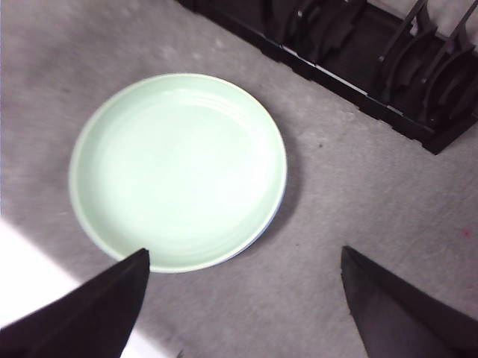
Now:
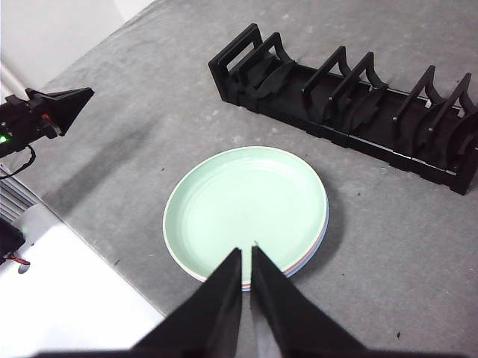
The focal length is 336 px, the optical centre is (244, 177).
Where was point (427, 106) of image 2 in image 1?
[413, 33]
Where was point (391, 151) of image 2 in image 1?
[365, 95]
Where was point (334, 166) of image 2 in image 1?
[294, 106]
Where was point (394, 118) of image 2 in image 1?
[381, 58]
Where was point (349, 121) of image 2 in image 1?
[317, 45]
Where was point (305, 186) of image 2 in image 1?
[259, 134]
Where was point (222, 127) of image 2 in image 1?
[148, 30]
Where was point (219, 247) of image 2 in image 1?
[151, 210]
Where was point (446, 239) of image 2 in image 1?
[409, 207]
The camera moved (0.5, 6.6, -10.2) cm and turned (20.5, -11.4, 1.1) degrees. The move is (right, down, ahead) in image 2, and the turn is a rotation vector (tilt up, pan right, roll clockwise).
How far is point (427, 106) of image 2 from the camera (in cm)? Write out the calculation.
Same point in image 1: (413, 33)
Lens distortion: small
Without the rotation = (413, 33) rotated by (-20.5, 11.4, -1.1) degrees = (485, 148)
Shift in x = 485 - 427 = 58 px
Pixels from centre = 485 - 244 = 241 px
Depth = (focal length * move right - pixels from centre * move ahead) / shift = (336 * 0.5 - 241 * (-10.2)) / 58 = (168 - (-2458.2)) / 58 = 2626.2 / 58 = 45.3 cm
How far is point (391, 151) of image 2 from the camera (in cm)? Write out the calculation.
Same point in image 1: (365, 95)
Lens distortion: small
Without the rotation = (365, 95) rotated by (-20.5, 11.4, -1.1) degrees = (443, 212)
Shift in y = 212 - 151 = 61 px
Pixels from centre = 212 - 177 = 35 px
Depth = (focal length * move down - pixels from centre * move ahead) / shift = (336 * 6.6 - 35 * (-10.2)) / 61 = (2217.6 - (-357)) / 61 = 2574.6 / 61 = 42.2 cm
